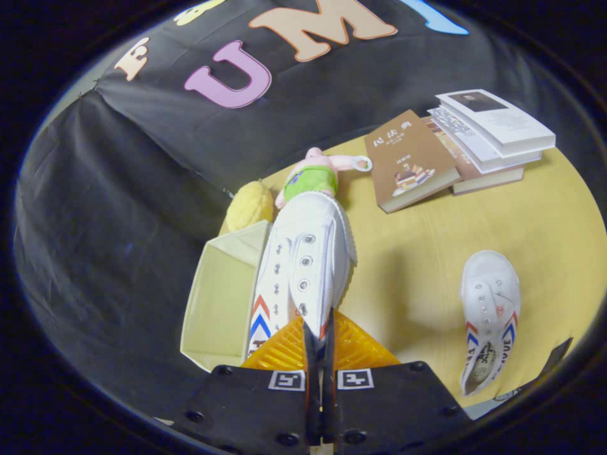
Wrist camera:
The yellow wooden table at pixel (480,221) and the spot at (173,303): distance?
~98.0 cm
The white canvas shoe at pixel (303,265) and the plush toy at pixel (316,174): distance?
~33.7 cm
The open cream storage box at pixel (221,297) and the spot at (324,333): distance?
~35.4 cm
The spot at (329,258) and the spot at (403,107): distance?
~73.1 cm
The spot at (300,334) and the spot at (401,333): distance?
~24.8 cm
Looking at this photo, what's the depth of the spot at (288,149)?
~80.4 cm
